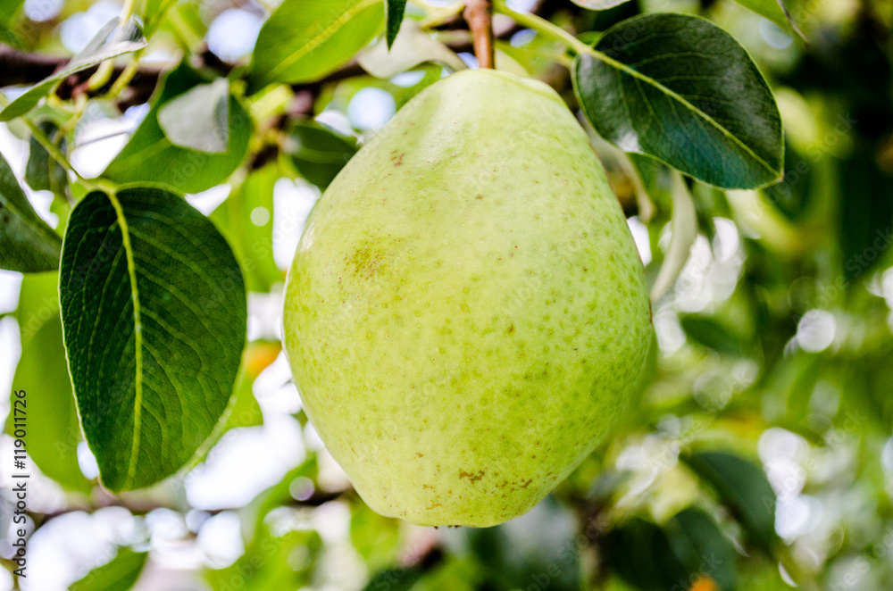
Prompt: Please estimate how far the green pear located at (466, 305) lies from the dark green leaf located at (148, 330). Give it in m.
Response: 0.078m

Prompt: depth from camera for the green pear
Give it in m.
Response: 0.169m

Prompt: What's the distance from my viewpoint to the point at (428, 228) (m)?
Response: 0.175m

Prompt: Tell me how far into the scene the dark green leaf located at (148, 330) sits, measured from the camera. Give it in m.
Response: 0.199m

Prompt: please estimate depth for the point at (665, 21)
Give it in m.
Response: 0.214m

